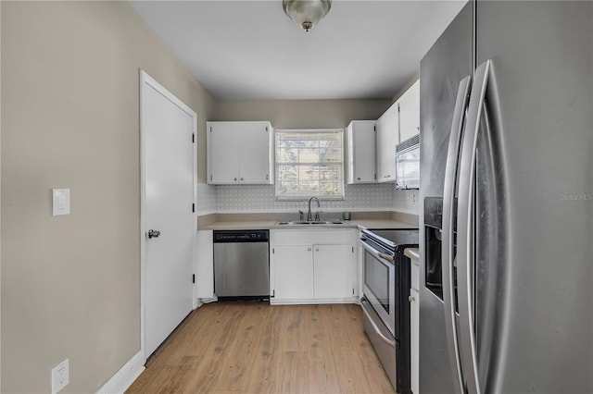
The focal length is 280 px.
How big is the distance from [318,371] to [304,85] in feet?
9.26

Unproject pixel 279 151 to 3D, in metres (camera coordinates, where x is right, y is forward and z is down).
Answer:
(-0.23, 3.76, -0.62)

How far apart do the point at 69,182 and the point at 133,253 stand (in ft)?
2.31

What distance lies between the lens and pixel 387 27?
213 cm

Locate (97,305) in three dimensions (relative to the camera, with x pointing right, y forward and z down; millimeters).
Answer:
(-1114, 1567, 610)

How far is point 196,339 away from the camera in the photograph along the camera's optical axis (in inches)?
94.1

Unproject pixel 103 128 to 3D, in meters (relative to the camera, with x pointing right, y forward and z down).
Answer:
(-1.12, 1.62, -0.40)

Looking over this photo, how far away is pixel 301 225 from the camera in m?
3.18

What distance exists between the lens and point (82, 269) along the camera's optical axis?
1.46m

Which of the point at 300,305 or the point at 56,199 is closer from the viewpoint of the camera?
the point at 56,199

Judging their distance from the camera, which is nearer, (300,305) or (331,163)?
(300,305)

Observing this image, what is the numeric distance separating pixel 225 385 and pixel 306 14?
2.49 m

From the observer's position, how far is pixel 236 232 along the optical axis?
313 centimetres

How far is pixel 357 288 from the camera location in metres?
3.10

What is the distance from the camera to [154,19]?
2.04m

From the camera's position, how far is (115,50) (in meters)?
1.73

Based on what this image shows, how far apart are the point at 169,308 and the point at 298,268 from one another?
1.33 metres

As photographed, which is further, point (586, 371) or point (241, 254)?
point (241, 254)

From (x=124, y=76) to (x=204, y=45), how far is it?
2.72ft

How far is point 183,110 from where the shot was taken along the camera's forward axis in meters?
2.74

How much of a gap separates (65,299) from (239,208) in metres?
2.44

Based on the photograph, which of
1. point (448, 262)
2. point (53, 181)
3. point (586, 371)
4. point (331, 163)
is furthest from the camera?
point (331, 163)

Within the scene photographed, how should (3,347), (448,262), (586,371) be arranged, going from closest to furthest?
(586,371) → (448,262) → (3,347)
